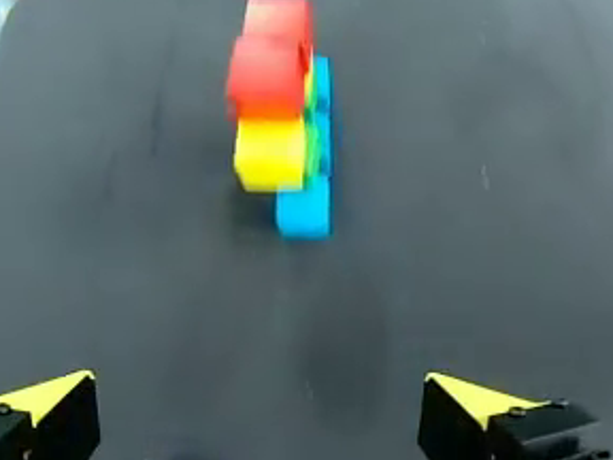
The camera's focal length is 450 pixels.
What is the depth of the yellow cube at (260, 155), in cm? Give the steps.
Physical span ≈ 3.3 cm
Edge pixels: (235, 155), (305, 155)
Span in the image = 305 − 235 = 70 px
Distance = focal length × physical span / span in the image = 450 × 3.3 / 70 = 21.2 cm
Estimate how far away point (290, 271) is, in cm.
28.2
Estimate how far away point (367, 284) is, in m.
0.272
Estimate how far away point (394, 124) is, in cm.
30.5
